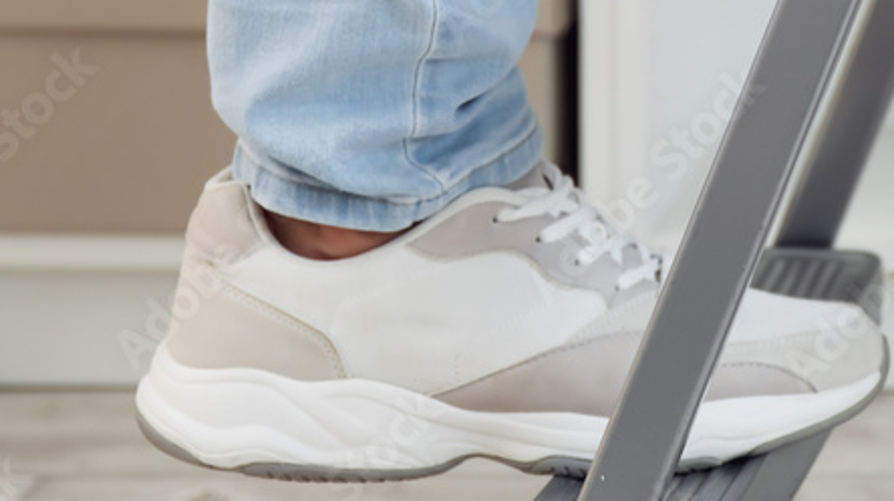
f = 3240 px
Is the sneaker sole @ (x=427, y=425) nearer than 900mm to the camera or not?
no
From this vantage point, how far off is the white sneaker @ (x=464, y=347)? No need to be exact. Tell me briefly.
It's 1186mm away.
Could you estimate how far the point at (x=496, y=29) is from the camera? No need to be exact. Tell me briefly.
Somewhere near 1155mm.
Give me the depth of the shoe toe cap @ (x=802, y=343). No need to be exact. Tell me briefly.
1229mm, roughly.
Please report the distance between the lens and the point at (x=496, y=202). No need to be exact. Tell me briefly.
The point at (x=496, y=202) sits about 1195mm away.
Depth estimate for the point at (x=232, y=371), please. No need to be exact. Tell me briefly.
1190mm from the camera.
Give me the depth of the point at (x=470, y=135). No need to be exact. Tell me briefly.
I'd estimate 1191mm.
